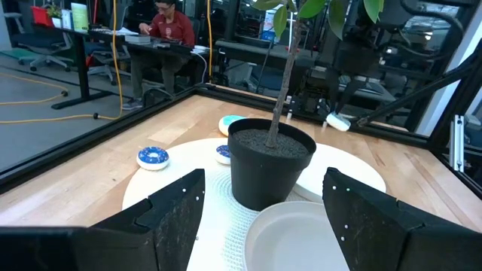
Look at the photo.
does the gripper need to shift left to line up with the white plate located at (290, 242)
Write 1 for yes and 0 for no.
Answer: 0
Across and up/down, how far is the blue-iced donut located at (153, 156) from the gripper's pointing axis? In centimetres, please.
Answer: Left: 15 cm, down: 10 cm.
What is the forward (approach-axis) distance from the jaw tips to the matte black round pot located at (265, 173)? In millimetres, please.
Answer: 172 mm.
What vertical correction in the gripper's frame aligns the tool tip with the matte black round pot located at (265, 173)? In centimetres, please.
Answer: Down: 9 cm.
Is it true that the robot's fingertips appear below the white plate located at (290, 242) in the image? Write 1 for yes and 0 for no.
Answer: 0.
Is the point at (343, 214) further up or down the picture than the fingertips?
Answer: Down.
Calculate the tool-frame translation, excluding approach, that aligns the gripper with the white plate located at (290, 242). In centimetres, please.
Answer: Right: 5 cm, down: 16 cm.
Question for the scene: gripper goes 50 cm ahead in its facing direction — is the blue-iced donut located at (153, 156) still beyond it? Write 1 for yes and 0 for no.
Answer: 0
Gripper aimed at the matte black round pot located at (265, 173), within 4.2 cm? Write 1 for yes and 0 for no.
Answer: 0
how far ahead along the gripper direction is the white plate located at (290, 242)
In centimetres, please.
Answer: 14 cm.
